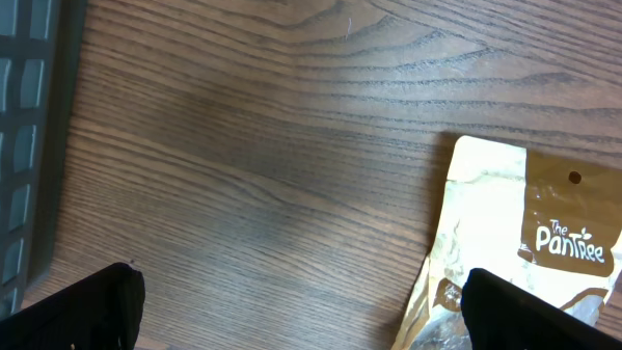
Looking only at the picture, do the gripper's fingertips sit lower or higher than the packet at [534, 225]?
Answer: Lower.
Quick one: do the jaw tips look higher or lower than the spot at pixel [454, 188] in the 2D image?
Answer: Lower.
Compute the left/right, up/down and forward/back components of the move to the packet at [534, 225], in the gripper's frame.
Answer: Right by 5.5 inches; down by 1.9 inches; forward by 3.6 inches.
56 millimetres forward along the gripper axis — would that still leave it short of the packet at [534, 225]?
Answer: Yes.
